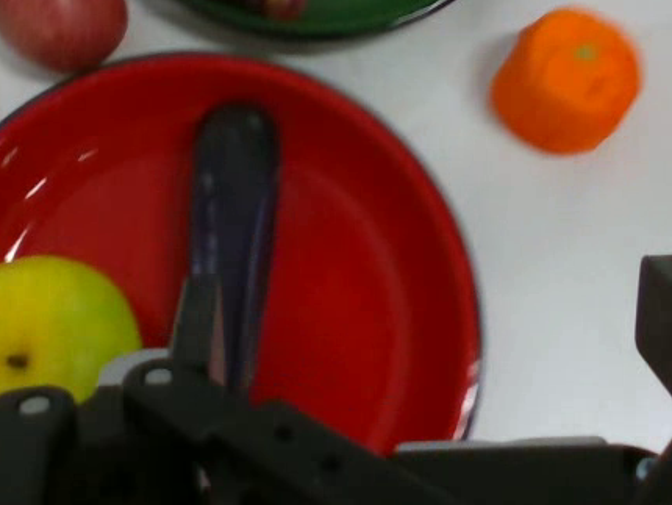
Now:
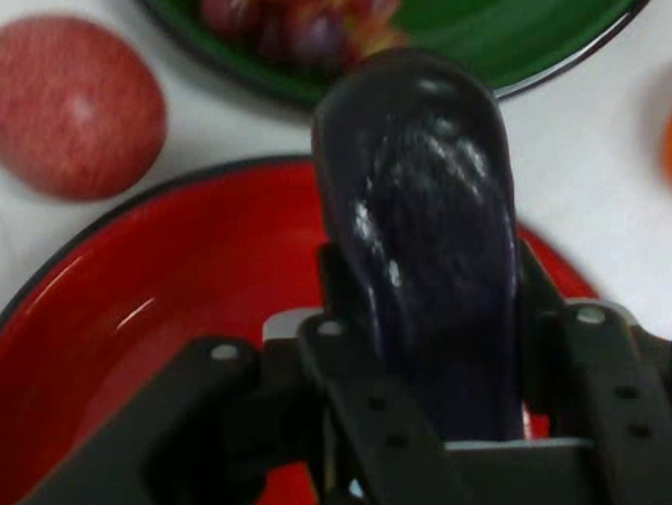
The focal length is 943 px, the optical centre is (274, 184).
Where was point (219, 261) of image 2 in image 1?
[150, 135]
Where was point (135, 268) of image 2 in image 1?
[86, 127]
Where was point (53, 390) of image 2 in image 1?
[13, 211]
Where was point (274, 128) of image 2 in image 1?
[205, 50]
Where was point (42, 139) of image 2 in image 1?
[32, 11]
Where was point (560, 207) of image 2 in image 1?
[408, 130]
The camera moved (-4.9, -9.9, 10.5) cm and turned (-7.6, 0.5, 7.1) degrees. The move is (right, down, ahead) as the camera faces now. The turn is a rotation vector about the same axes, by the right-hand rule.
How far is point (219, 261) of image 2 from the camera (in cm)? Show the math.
Match in image 1: (150, 135)
Lens distortion: small
With the camera's turn undone = (150, 135) rotated by (7.6, -0.5, -7.1) degrees = (127, 25)
Shift in y = 25 - 261 = -236 px
Pixels from centre = 25 - 184 = -159 px
Depth = (focal length * move down - pixels from centre * move ahead) / shift = (943 * (-9.9) - (-159) * 10.5) / (-236) = (-9335.7 - (-1669.5)) / (-236) = -7666.2 / (-236) = 32.5 cm
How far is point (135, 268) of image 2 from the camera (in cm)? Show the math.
Match in image 1: (86, 127)
Lens distortion: small
With the camera's turn undone = (86, 127) rotated by (7.6, -0.5, -7.1) degrees = (61, 25)
Shift in y = 25 - 268 = -243 px
Pixels from centre = 25 - 184 = -159 px
Depth = (focal length * move down - pixels from centre * move ahead) / shift = (943 * (-9.9) - (-159) * 10.5) / (-243) = (-9335.7 - (-1669.5)) / (-243) = -7666.2 / (-243) = 31.5 cm
